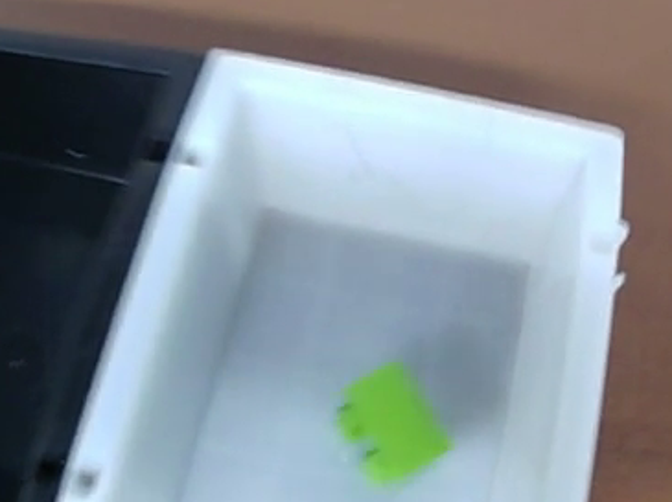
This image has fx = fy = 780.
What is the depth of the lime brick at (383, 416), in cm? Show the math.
Real size ≈ 3.2 cm
Endpoints: (361, 379), (418, 473)
Size in pixels = √((418 − 361)² + (473 − 379)²) = 110 px
Distance = focal length × real size ÷ size in pixels = 780 × 3.2 ÷ 110 = 22.7 cm
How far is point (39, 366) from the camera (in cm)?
26.1
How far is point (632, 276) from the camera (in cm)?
26.9
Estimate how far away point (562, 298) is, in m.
0.201
